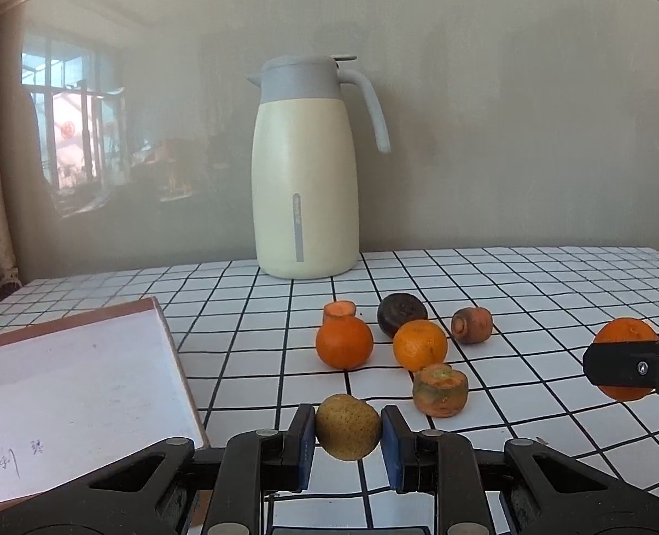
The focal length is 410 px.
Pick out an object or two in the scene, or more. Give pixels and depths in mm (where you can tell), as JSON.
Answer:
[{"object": "dark round fruit", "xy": [402, 312]}, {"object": "small yellow-brown fruit", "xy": [348, 427], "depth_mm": 133}, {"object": "brown box", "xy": [169, 352], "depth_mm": 254}, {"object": "cream thermos jug", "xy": [304, 175], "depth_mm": 452}, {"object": "table", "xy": [568, 289], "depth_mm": 422}]

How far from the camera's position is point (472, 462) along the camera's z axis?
0.079 m

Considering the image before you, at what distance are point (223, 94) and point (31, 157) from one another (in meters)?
0.363

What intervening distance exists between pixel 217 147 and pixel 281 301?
28.4 cm

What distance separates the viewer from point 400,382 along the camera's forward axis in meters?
0.270

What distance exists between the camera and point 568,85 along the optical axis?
1.818 ft

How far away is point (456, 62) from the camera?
0.548 metres

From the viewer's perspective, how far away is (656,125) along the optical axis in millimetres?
567

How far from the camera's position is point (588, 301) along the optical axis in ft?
1.273

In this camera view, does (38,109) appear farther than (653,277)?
Yes

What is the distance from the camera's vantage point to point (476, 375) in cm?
27.3

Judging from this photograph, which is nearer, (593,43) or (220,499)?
(220,499)

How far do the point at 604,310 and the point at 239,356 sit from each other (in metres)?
0.367

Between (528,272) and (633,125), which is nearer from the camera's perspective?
(528,272)

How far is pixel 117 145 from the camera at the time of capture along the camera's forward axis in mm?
564

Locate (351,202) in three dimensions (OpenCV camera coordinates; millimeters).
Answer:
(26, -79, 494)

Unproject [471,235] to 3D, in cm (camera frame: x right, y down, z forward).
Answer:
(22.2, -5.4, 61.9)

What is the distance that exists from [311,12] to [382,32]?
0.356 ft
